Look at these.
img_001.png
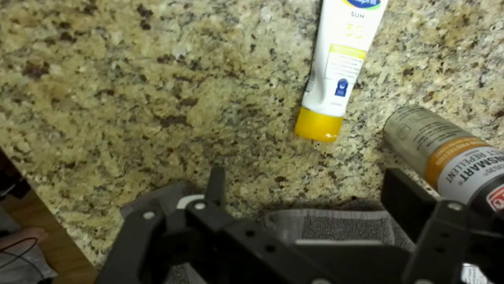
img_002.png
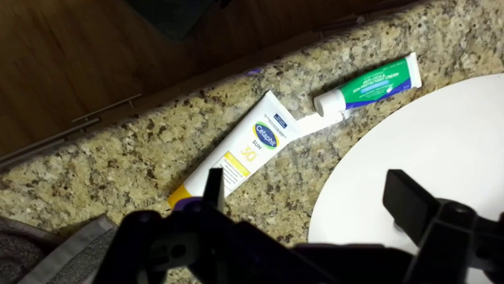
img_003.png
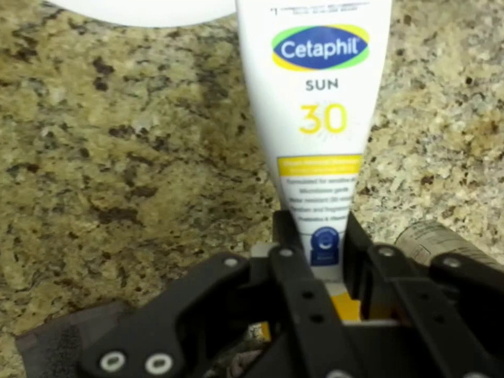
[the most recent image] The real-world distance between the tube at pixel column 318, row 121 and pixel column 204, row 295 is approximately 3.1 inches.
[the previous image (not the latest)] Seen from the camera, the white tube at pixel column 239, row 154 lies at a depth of 12.1 inches.
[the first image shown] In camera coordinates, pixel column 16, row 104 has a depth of 11.0 inches.
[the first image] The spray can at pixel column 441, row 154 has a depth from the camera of 8.8 inches.
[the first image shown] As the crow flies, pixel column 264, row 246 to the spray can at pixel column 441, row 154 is 7.8 inches.
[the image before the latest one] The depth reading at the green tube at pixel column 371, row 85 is 11.9 inches.
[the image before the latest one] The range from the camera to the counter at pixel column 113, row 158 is 12.7 inches.
